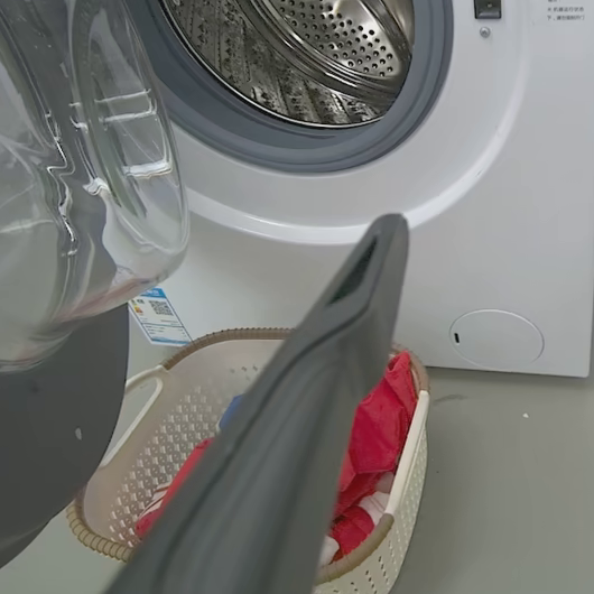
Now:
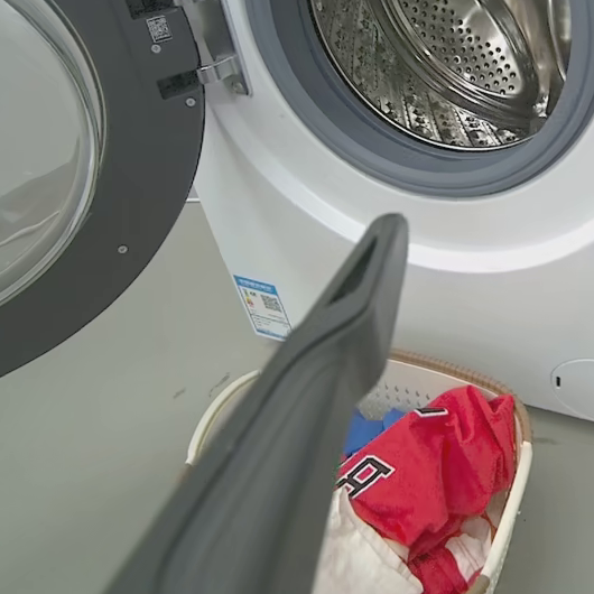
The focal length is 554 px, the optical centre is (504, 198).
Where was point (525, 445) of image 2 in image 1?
[422, 394]
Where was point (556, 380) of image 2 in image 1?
[454, 336]
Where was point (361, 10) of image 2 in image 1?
[224, 3]
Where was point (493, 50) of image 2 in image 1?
[367, 34]
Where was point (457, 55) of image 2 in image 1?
[332, 41]
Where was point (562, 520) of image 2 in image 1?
[473, 465]
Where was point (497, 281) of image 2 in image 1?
hidden
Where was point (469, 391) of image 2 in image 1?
hidden
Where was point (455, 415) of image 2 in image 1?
hidden
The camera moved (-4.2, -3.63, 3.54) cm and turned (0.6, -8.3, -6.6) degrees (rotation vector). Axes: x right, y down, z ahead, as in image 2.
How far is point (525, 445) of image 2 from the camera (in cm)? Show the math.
In image 1: (422, 394)
Lens distortion: small
With the camera's turn undone = (422, 394) rotated by (-0.6, 8.3, 6.6) degrees = (481, 392)
Disparity in y = 392 − 445 = -53 px
Pixels from centre = 392 − 198 = 194 px
Depth = (focal length × move down − pixels from centre × move ahead) ÷ disparity = (554 × (-3.63) − 194 × 3.54) ÷ (-53) = (-2011.02 − 686.76) ÷ (-53) = -2697.78 ÷ (-53) = 50.9 cm
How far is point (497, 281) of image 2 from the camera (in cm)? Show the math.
In image 1: hidden, so can't triangulate
Depth by eye ≈ 57.4 cm
